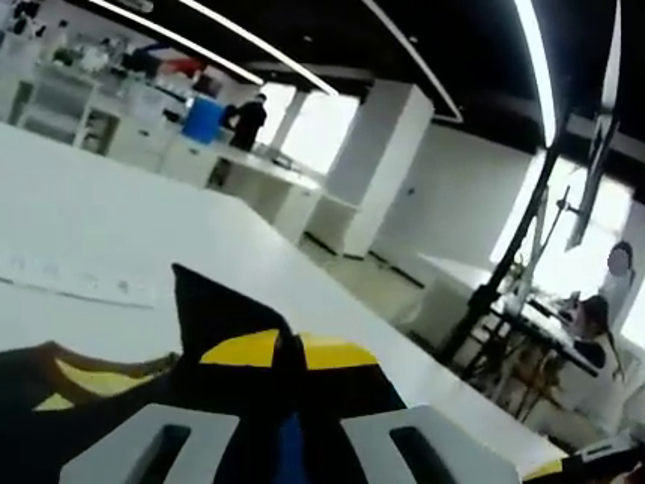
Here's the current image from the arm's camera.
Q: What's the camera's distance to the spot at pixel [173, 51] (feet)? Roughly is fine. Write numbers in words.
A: sixteen feet
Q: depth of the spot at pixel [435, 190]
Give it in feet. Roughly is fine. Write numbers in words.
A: sixteen feet
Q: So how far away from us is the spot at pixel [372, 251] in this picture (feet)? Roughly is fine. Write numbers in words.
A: eighteen feet
